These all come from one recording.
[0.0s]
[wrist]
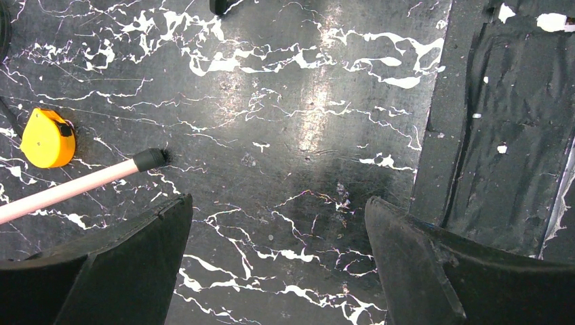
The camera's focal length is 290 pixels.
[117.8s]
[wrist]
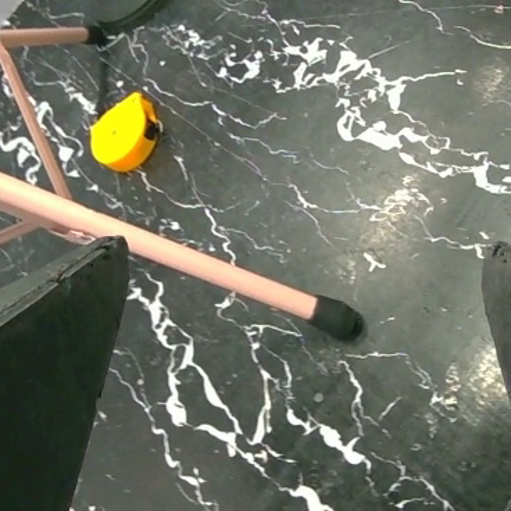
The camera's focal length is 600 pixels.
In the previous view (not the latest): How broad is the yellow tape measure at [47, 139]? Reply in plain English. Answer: I'd say 5.9 cm.
